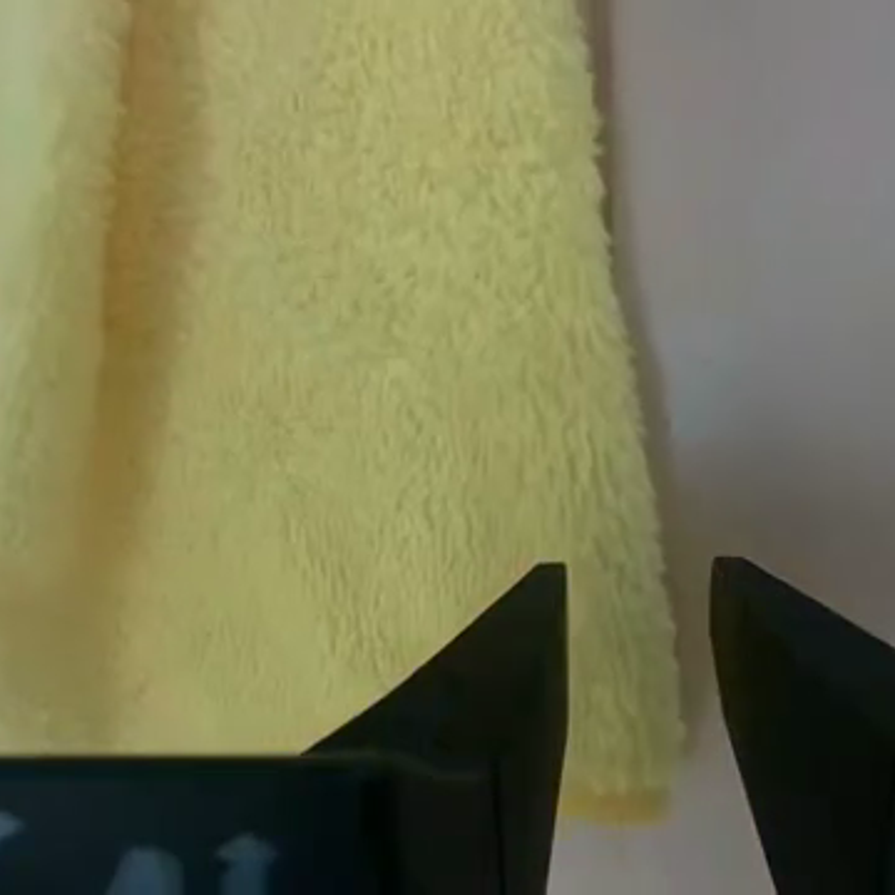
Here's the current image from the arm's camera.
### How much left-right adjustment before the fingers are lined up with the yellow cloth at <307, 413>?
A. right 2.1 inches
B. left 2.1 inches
B

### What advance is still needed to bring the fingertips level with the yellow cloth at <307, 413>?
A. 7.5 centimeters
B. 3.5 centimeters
B

